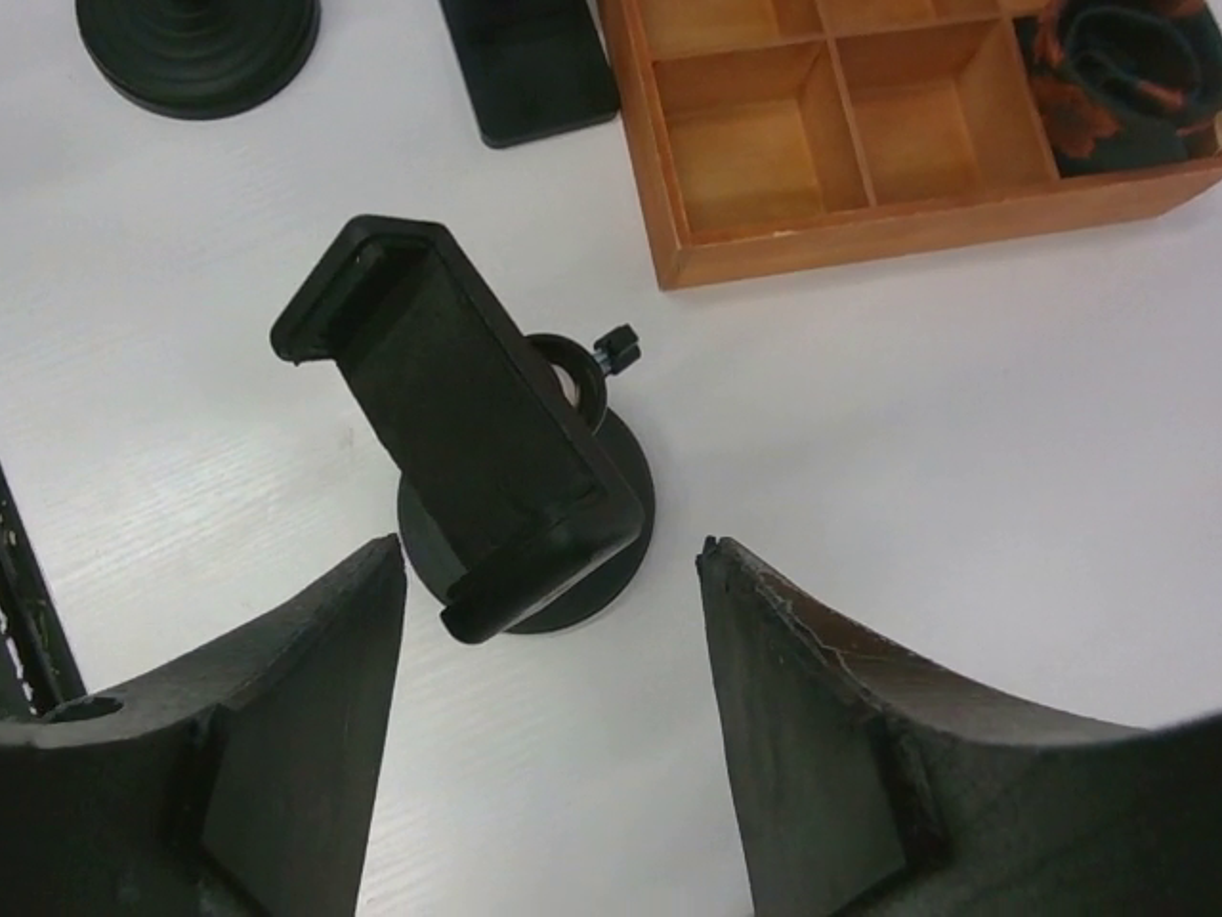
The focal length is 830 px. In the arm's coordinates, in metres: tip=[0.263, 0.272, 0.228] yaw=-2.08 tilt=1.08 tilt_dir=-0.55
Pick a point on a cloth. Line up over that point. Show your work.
Cloth: at (1129, 67)
Going straight down, the gripper lands at: (552, 554)
Offset right in the picture ~ 0.255 m
Offset up in the picture ~ 0.219 m
Picture right, in the arm's axes = (cos(yaw), sin(yaw)) = (cos(-2.08), sin(-2.08)) = (-0.487, -0.873)
Picture up, in the arm's axes = (-sin(yaw), cos(yaw)) = (0.873, -0.487)
Move = offset right * picture right + offset up * picture up = 0.255 * (-0.487, -0.873) + 0.219 * (0.873, -0.487) = (0.067, -0.329) m
New position = tip + move = (0.263, 0.272) + (0.067, -0.329) = (0.330, -0.057) m
Length of the move = sqrt(0.067**2 + (-0.329)**2) = 0.336 m
Already lined up (within 0.02 m)? 0.336 >= 0.02, so no
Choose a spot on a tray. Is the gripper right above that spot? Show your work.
Tray: at (837, 144)
Going straight down, the gripper lands at: (552, 554)
Offset right in the picture ~ 0.139 m
Offset up in the picture ~ 0.200 m
Picture right, in the arm's axes = (cos(yaw), sin(yaw)) = (cos(-2.08), sin(-2.08)) = (-0.487, -0.873)
Picture up, in the arm's axes = (-sin(yaw), cos(yaw)) = (0.873, -0.487)
Move = offset right * picture right + offset up * picture up = 0.139 * (-0.487, -0.873) + 0.200 * (0.873, -0.487) = (0.107, -0.219) m
New position = tip + move = (0.263, 0.272) + (0.107, -0.219) = (0.370, 0.053) m
Length of the move = sqrt(0.107**2 + (-0.219)**2) = 0.244 m
Lined up (within 0.02 m)? 0.244 >= 0.02, so no
